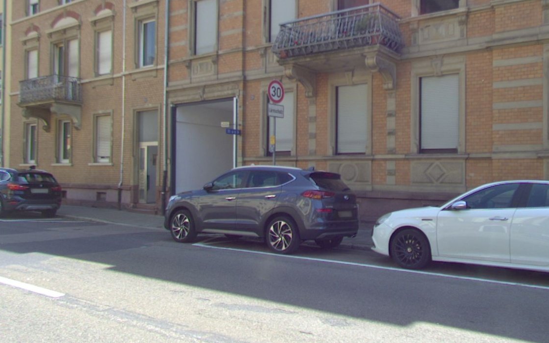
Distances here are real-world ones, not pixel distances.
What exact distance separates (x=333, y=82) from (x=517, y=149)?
508 centimetres

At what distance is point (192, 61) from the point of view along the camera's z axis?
53.2 feet

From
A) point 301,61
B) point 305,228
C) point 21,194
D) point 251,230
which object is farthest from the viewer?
point 21,194

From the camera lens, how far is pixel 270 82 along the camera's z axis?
14.3 m

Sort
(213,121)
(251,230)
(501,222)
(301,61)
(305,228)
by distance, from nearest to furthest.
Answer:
(501,222)
(305,228)
(251,230)
(301,61)
(213,121)

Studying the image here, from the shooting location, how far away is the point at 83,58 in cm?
2036

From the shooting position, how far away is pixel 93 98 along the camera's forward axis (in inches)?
785

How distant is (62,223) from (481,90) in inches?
468

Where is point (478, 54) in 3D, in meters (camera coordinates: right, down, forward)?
(4.60, -2.56, 10.57)

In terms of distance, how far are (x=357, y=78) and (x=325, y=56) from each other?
120cm

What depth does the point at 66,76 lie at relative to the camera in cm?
2123

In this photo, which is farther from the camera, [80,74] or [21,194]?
[80,74]

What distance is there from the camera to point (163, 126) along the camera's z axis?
17032 millimetres

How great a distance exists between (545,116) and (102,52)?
53.8 ft

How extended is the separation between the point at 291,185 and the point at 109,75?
12.5 m

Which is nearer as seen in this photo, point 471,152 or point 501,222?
point 501,222

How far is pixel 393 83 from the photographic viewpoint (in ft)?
38.3

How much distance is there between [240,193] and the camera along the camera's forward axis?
9.62 metres

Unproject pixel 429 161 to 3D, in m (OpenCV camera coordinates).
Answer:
(3.66, -0.23, 11.25)

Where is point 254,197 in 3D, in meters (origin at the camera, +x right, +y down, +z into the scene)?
(-0.38, 0.49, 9.52)

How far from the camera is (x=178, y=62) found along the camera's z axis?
16.6m

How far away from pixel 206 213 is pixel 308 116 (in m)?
4.66

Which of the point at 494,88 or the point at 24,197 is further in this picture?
the point at 24,197
